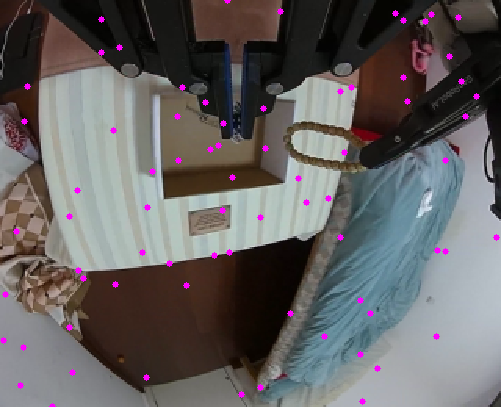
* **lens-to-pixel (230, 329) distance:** 144.7 cm.
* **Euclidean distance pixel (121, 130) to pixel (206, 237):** 23.1 cm.
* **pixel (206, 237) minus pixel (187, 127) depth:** 10.2 cm.
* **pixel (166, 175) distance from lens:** 29.8 cm.
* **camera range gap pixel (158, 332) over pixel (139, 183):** 83.3 cm.
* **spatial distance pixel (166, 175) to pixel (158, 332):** 126.2 cm.
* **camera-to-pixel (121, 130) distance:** 24.2 cm.
